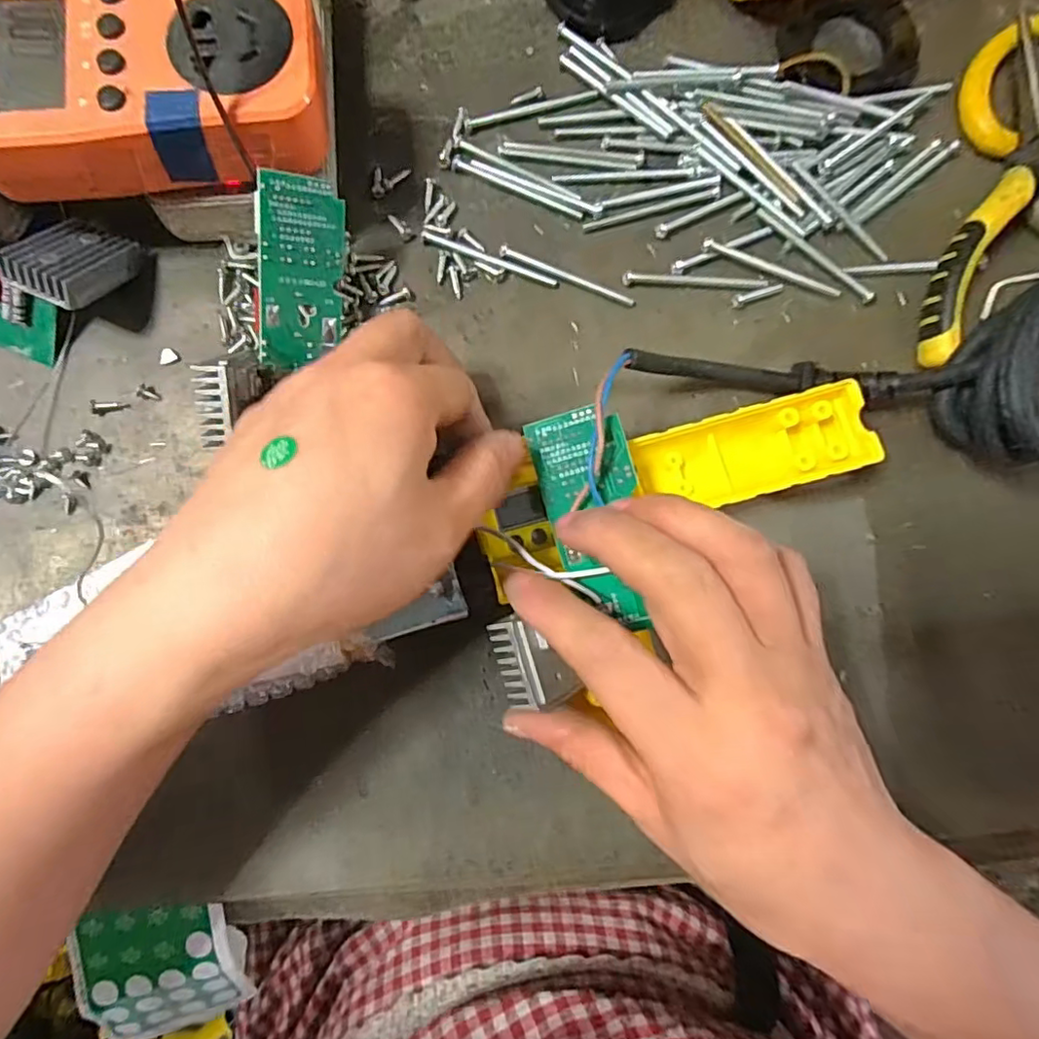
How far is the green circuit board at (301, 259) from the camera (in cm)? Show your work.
Edges: (281, 171), (287, 373)
True span ≈ 7.8 cm
Span in the image = sqrt((287 - 281)^2 + (373 - 171)^2) = 202 px
Focal length ≈ 590 px
Depth = focal length * true span / span in the image = 590 * 7.8 / 202 = 22.8 cm
